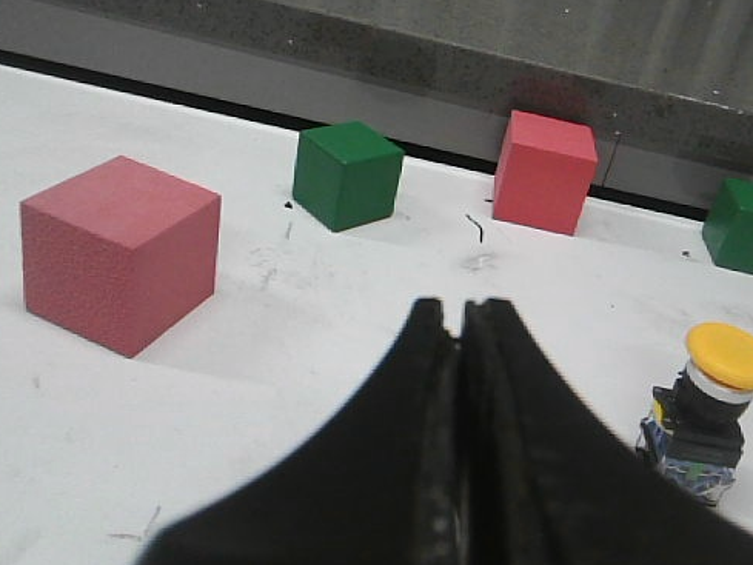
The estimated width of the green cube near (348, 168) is 63 mm.
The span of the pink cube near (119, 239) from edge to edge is 95 mm.
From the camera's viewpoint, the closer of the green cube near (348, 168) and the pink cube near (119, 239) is the pink cube.
